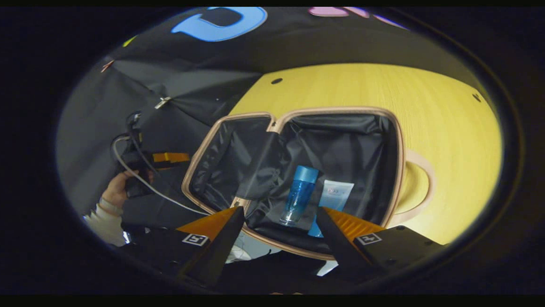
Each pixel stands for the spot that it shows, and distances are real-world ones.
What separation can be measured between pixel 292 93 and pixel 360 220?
0.481 metres

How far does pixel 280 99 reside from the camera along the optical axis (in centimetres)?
50.1

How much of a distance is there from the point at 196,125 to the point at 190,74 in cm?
37.3

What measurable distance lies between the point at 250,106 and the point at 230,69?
0.782ft

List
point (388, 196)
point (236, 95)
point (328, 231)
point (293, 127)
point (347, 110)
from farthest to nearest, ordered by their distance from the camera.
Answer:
point (236, 95)
point (293, 127)
point (347, 110)
point (388, 196)
point (328, 231)

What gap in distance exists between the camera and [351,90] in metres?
0.310

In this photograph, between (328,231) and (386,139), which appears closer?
(328,231)

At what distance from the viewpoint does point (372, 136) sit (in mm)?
217

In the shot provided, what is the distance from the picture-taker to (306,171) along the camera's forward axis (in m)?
0.251

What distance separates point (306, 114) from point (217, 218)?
0.850 feet

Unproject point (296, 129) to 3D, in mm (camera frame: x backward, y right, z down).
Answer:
(-314, 54, -61)

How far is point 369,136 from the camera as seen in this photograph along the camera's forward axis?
222mm

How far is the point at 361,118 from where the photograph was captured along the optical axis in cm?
21.2

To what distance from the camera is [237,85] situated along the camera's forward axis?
0.623 meters

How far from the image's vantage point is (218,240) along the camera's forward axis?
0.244ft

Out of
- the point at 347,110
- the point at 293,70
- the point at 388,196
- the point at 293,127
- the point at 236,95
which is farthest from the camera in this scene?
the point at 236,95

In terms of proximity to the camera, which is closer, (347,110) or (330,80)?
(347,110)

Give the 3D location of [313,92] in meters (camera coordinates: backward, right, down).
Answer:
(-0.399, 0.129, -0.223)

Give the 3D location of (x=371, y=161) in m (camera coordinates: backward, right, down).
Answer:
(-0.208, 0.179, 0.014)

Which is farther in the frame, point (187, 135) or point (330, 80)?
point (187, 135)

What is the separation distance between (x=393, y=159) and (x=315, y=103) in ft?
0.982

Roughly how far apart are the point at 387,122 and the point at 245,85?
2.201 feet

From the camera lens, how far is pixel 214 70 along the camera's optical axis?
1.561 ft
